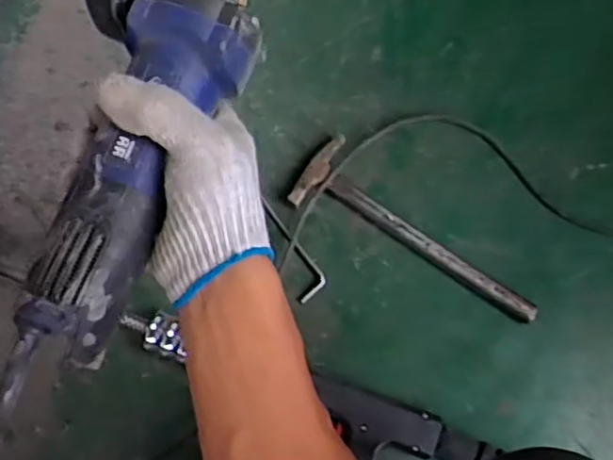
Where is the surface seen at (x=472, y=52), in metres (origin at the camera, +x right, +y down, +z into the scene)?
(0.188, -0.202, 0.743)

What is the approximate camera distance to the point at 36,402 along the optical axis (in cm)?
69.7

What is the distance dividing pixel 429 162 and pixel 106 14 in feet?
1.44

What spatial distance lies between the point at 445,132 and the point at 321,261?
0.671 ft

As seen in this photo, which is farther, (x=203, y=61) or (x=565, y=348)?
(x=565, y=348)

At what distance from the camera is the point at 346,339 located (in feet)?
2.38

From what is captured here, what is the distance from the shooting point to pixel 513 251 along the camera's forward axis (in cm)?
75.3

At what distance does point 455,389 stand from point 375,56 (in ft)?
1.31

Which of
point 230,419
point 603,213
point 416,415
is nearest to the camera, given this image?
point 230,419

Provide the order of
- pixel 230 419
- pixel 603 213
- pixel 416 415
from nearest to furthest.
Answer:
1. pixel 230 419
2. pixel 416 415
3. pixel 603 213

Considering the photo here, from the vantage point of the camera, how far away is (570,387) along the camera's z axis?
2.291 feet

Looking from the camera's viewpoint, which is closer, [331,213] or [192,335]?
[192,335]

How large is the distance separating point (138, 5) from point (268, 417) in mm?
242

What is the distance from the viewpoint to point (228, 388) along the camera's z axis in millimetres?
355

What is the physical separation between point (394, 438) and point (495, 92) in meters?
0.44

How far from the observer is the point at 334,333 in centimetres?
72.6

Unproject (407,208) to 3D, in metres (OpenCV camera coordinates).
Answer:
(0.114, -0.024, 0.739)

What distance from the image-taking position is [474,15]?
2.582ft

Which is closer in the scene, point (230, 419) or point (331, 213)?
point (230, 419)

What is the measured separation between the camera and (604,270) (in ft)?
2.50

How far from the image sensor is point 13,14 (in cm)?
79.4

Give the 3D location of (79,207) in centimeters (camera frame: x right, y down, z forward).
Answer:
(-12.3, -1.2, 35.5)

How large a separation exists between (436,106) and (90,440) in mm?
536
